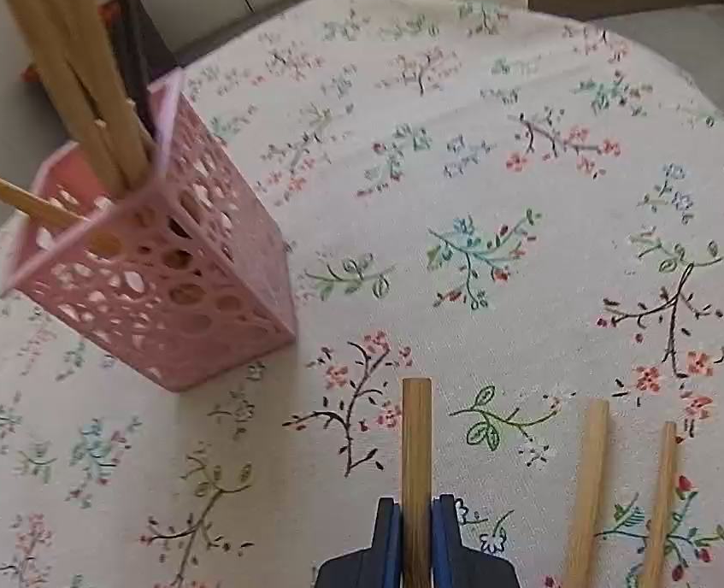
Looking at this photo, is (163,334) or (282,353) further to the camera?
(282,353)

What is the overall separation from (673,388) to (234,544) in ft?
0.55

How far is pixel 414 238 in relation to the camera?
225mm

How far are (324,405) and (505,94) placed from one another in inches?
7.45

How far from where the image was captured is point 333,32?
0.36 meters

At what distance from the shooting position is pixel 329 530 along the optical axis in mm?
166

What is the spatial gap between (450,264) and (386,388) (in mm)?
58

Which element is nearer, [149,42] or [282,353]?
[282,353]

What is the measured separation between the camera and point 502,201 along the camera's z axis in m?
0.22

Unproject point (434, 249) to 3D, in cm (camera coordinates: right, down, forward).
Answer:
(3.0, -1.9, 21.8)

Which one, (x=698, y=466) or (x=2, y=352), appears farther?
(x=2, y=352)

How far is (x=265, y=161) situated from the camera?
0.30m

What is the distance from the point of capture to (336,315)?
8.56 inches

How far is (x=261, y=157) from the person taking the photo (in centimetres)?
30.6

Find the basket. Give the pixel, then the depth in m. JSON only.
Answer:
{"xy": [161, 276], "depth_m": 0.171}

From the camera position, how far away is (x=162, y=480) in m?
0.20

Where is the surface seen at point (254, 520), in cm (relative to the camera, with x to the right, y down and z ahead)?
(-4.1, 8.1, 17.8)

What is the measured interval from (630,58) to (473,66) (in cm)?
9.3
